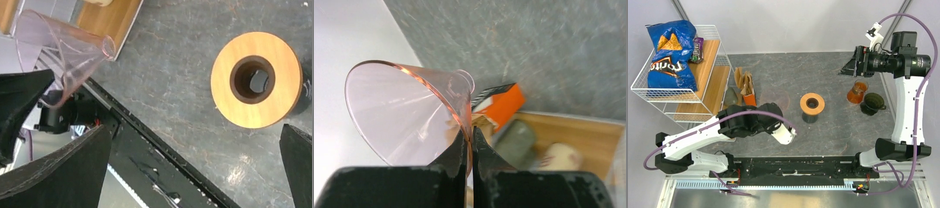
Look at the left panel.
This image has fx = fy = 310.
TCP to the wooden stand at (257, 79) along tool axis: 197 millimeters
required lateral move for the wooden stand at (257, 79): right
